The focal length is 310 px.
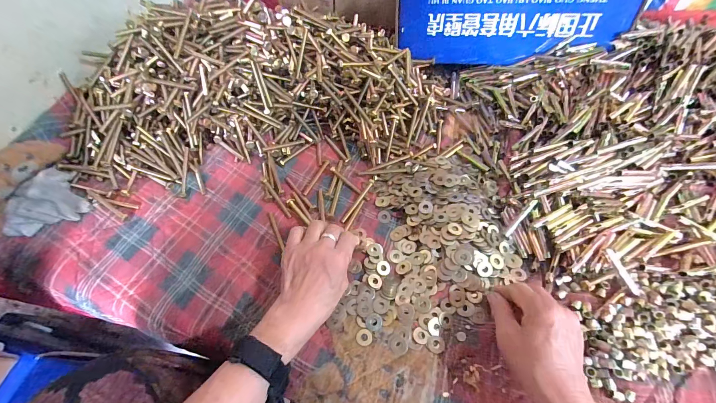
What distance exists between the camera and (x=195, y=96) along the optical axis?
1.674ft

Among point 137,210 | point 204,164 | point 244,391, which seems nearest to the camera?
point 244,391

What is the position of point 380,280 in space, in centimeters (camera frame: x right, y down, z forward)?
(3.0, 10.3, 40.3)

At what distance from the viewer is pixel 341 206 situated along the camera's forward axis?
1.580 feet

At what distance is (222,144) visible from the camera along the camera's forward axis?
1.831 ft

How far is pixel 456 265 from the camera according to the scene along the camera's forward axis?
1.270 ft

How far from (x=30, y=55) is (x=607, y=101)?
0.928 metres

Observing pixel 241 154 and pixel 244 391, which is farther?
pixel 241 154

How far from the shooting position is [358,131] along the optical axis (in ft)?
1.769

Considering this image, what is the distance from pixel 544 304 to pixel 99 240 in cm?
58.5

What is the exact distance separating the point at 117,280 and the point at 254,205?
0.659 ft

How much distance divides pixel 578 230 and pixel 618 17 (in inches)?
15.49

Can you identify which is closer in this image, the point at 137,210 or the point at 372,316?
the point at 372,316

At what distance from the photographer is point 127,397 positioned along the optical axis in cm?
26.3

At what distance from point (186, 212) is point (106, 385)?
0.265 metres

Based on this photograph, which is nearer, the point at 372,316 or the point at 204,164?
the point at 372,316

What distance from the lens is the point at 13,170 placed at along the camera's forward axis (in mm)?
460

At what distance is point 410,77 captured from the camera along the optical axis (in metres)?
0.564

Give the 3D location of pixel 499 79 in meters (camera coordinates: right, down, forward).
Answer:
(0.271, -0.234, 0.591)

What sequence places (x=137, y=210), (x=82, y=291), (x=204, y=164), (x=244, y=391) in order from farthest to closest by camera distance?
1. (x=204, y=164)
2. (x=137, y=210)
3. (x=82, y=291)
4. (x=244, y=391)

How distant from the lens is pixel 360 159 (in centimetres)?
54.0

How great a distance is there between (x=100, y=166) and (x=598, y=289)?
0.732 m

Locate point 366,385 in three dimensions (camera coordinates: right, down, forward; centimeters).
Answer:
(0.9, 20.3, 34.0)
